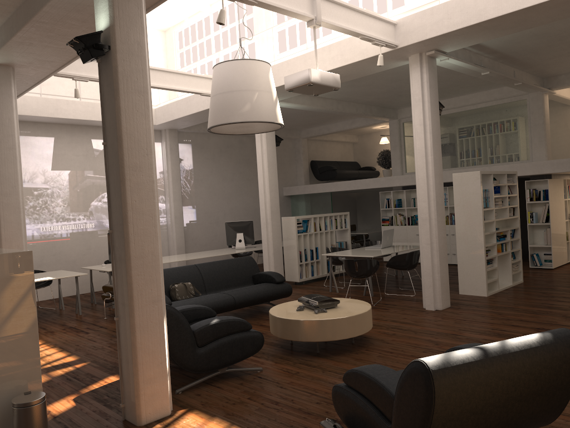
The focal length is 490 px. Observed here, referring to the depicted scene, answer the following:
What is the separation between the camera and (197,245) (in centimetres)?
1744

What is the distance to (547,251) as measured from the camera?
549 inches

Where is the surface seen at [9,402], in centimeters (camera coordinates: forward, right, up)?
(510, -285, -195)

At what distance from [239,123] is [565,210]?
11113 millimetres

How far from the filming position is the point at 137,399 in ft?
17.0

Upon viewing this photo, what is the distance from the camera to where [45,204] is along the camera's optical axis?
45.8 feet

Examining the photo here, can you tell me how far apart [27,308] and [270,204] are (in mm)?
8194

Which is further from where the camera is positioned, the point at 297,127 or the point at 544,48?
the point at 297,127

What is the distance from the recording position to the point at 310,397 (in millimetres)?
5683

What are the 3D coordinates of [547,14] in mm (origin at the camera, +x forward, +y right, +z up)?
(7883, 4191, 3178)

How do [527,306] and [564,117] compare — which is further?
[564,117]

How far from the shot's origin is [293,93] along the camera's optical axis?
12.4m

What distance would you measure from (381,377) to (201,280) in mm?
6620

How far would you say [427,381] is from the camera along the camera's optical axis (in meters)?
3.24

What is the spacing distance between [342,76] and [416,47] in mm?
2120

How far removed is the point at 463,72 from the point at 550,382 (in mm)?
9105

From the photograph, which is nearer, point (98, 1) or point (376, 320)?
point (98, 1)

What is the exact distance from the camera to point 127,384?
17.4ft

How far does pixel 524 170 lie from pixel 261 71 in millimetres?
8724

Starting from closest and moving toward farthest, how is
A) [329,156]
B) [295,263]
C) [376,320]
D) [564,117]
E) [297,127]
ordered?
1. [376,320]
2. [295,263]
3. [564,117]
4. [297,127]
5. [329,156]

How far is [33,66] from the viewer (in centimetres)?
884

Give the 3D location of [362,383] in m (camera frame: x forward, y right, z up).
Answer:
(4.10, 0.64, -1.40)

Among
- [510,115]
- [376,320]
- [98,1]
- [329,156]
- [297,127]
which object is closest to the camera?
[98,1]
